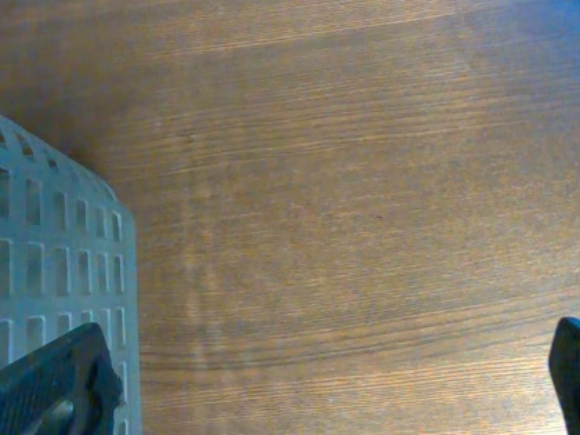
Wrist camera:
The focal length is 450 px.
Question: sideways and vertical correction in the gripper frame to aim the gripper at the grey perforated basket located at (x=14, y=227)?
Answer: 15.5 cm left, then 4.0 cm down

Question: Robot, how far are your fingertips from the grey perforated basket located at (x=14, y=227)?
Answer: 19.7 cm

